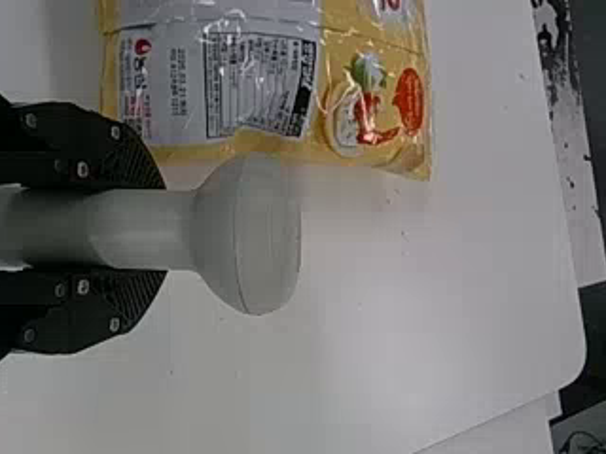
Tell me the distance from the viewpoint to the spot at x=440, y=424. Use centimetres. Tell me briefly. About 35.3 centimetres.
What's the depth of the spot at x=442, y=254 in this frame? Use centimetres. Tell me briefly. The camera is 36.6 centimetres from the spot at x=442, y=254.
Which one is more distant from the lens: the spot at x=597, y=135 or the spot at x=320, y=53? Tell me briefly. That's the spot at x=597, y=135.
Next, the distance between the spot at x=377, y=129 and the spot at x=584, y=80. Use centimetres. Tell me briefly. Straight line: 191.7 centimetres.
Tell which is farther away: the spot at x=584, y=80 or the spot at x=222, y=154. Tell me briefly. That would be the spot at x=584, y=80.
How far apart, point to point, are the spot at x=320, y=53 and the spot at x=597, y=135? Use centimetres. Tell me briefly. Close to 195.4 centimetres.
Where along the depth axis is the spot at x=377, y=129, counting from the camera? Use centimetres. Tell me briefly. That's 27.0 centimetres.
